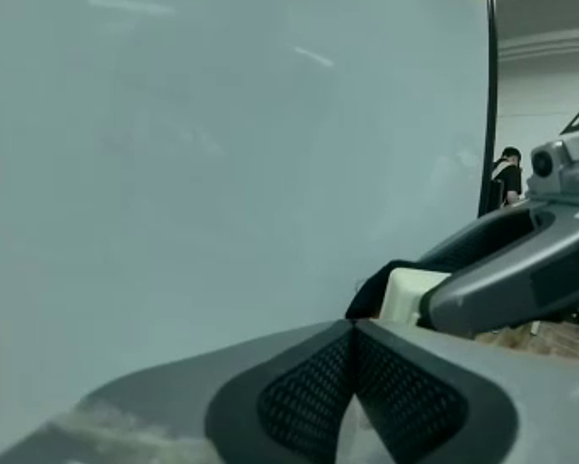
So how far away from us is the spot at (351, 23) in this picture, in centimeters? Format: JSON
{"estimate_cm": 13.2}

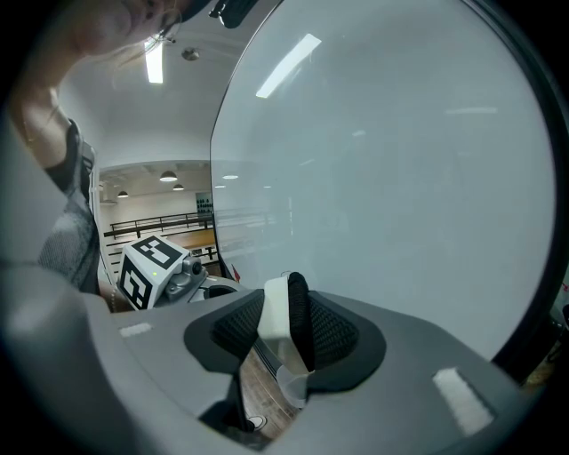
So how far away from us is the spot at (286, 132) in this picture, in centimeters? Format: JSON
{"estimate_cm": 15.6}

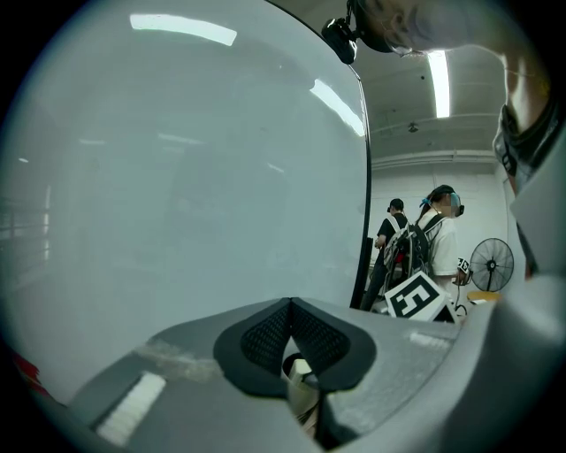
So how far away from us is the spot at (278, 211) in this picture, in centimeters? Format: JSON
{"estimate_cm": 14.8}

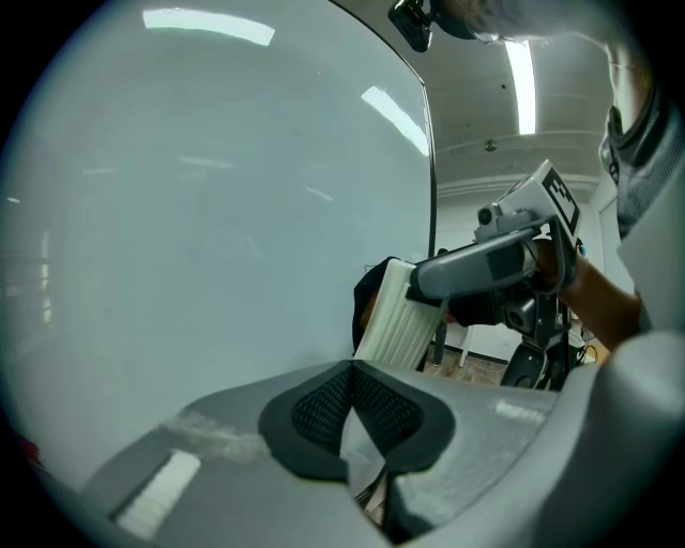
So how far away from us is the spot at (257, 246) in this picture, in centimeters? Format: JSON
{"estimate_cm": 11.2}

